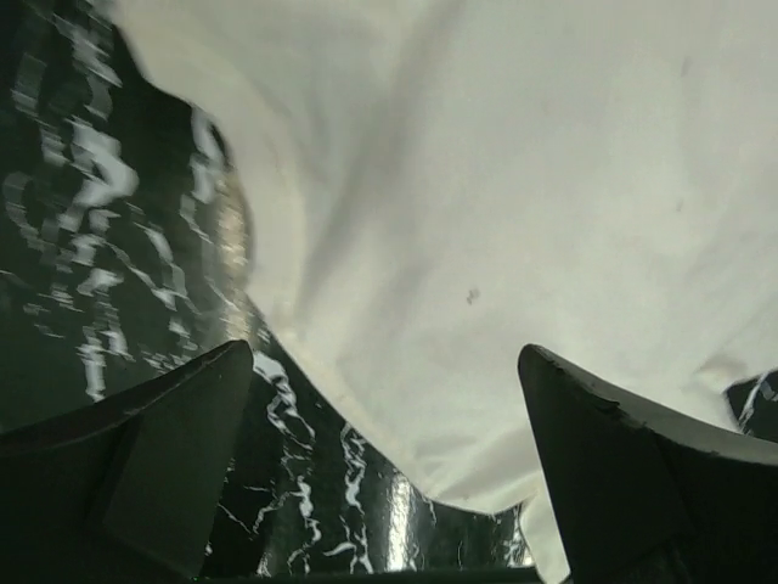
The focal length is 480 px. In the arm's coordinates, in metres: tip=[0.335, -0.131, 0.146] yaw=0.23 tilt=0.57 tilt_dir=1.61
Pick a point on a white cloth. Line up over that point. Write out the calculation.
White cloth: pixel (479, 179)
Going straight down, the gripper lands at: (358, 259)
Error right in the picture ≈ 0.069 m
Error up in the picture ≈ 0.046 m
Picture right, in the arm's axes = (cos(yaw), sin(yaw)) = (cos(0.23), sin(0.23)) = (0.974, 0.228)
Picture up, in the arm's axes = (-sin(yaw), cos(yaw)) = (-0.228, 0.974)
Move = error right × picture right + error up × picture up = 0.069 × (0.974, 0.228) + 0.046 × (-0.228, 0.974) = (0.057, 0.061) m
Goal = tip + move = (0.335, -0.131) + (0.057, 0.061) = (0.392, -0.070) m
Distance to move = √(0.057² + 0.061²) = 0.083 m
Already lined up (within 0.02 m)? 0.083 ≥ 0.02, so no
